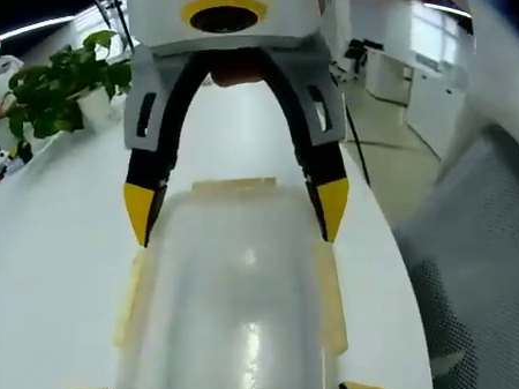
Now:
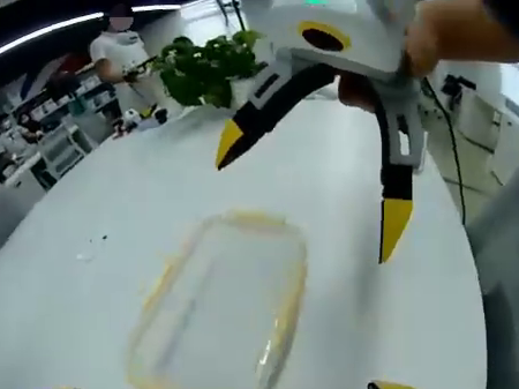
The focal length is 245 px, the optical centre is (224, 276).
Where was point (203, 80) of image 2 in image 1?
[49, 105]
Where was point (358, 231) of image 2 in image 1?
[208, 297]
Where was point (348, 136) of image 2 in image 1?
[214, 129]
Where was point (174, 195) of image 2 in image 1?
[13, 275]
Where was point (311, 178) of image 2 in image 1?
hidden
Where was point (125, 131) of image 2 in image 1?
out of view
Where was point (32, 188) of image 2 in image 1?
out of view
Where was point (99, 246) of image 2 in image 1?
out of view
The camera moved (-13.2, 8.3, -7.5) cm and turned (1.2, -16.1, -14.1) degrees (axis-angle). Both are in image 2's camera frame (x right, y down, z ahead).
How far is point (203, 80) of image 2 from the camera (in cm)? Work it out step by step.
Match in image 1: (49, 105)
Lens distortion: too large to triangulate
Depth ≈ 51.4 cm
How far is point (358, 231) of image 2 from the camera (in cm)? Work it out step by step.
Match in image 1: (208, 297)
Lens distortion: too large to triangulate
Depth ≈ 27.7 cm
